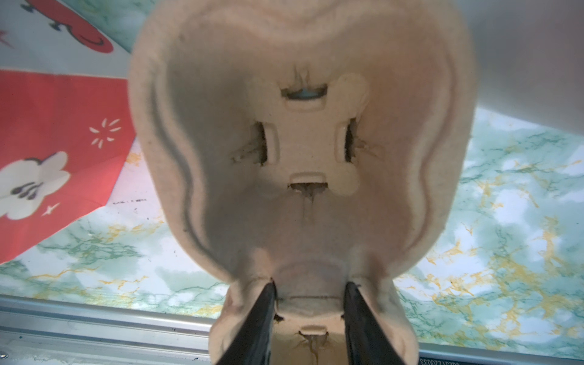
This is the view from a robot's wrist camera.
**Question:** Between the carrier seen at 303,141 and point 474,139, what's the distance in centimeters? Leave out the unit.
**Answer:** 12.5

**Question:** Given 34 cm, is point 474,139 nearer the camera than that?
**Answer:** Yes

**Question:** Given the carrier seen at 303,141 and point 503,279, return the one farther from the camera.
**Answer:** point 503,279

**Question:** What's the distance from my viewpoint to point 288,16 in centimeters? Leave out the unit.
**Answer:** 5.6

**Question:** Camera-to-point 209,158 range in centimeters? Leave out the unit.
**Answer:** 7.7

**Question:** Measured from the camera, is point 448,247 farther than point 209,178?
**Answer:** Yes

**Question:** Say the depth of point 509,345. Give it in centimeters. Leave out the unit.
**Answer:** 22.8

